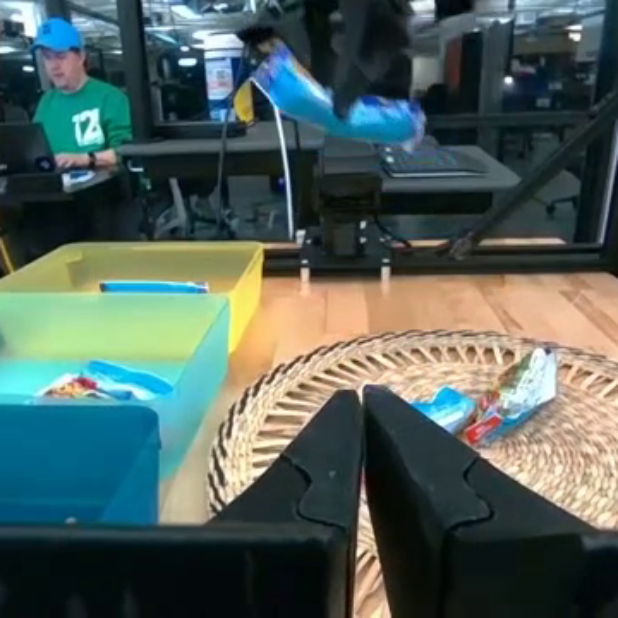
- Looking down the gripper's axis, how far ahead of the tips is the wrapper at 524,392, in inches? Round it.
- 10in
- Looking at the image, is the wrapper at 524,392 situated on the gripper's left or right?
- right
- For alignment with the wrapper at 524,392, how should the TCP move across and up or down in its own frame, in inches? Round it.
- 6in to the right; 5in down
